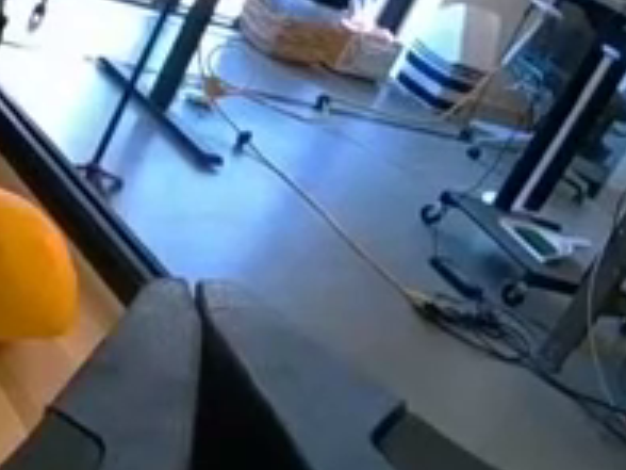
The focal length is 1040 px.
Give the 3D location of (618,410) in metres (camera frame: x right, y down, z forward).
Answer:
(0.863, 0.503, 3.294)

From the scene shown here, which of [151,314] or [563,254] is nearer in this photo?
[151,314]

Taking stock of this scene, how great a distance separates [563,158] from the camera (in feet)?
14.506

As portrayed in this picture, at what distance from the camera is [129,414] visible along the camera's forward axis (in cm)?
7.4

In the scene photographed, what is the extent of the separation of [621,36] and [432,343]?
4.468ft

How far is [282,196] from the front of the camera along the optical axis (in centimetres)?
359.6

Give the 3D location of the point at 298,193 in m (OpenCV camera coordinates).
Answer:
(-0.063, -0.149, 3.686)

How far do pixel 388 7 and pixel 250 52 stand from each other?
3.125ft

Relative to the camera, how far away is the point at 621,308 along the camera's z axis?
3.671m

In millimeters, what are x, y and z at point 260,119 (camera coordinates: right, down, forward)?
(-225, -471, 4252)

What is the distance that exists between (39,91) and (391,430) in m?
3.413

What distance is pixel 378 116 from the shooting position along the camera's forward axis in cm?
523.4

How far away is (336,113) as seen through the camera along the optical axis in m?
4.966

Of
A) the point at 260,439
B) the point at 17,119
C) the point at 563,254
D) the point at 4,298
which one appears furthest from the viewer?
the point at 563,254

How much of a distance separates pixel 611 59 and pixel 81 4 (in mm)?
2077

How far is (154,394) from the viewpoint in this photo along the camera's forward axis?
0.077m

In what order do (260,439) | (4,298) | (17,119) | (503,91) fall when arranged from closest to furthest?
1. (260,439)
2. (4,298)
3. (17,119)
4. (503,91)

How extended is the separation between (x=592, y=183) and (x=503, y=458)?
98.41 inches

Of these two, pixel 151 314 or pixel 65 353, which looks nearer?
pixel 151 314

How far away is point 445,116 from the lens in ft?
19.022

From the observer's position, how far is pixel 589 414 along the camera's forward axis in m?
3.226

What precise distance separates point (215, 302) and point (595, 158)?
16.033 ft

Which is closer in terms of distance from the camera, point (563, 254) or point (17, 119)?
point (17, 119)
